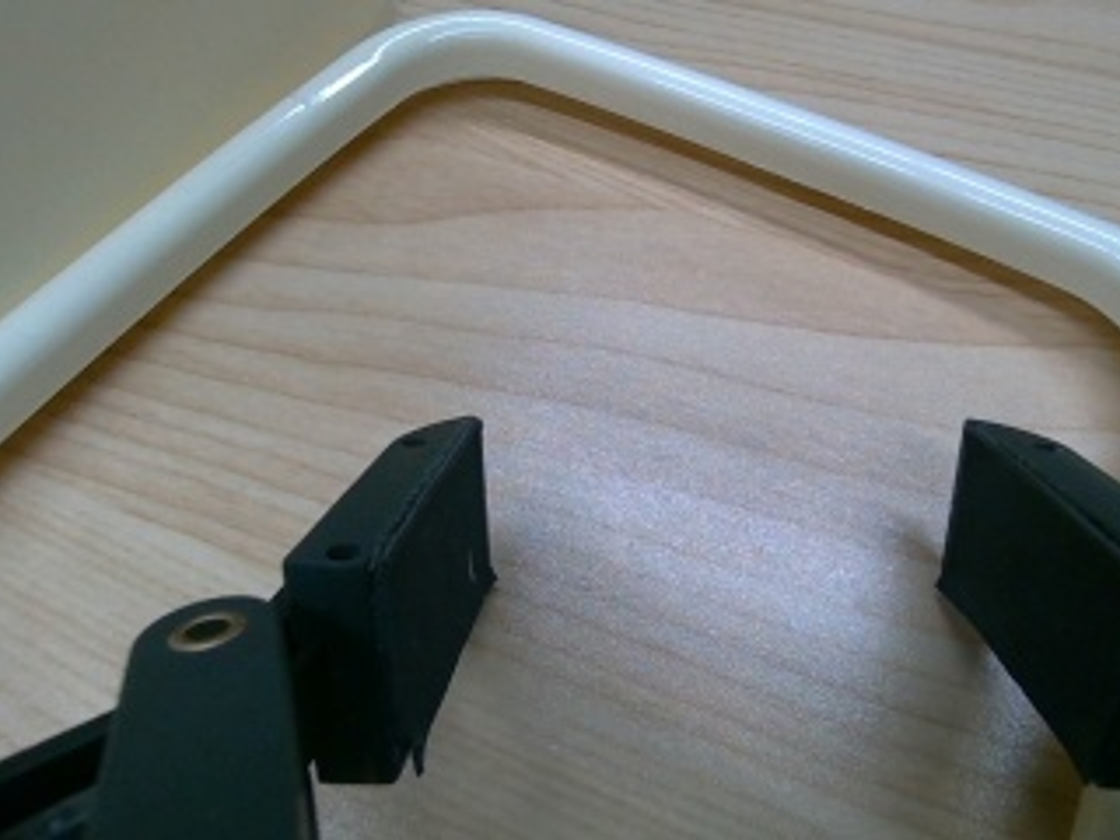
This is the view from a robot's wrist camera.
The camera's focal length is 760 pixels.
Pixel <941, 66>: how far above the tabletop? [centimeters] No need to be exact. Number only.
0
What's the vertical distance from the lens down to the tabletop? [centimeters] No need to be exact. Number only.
10
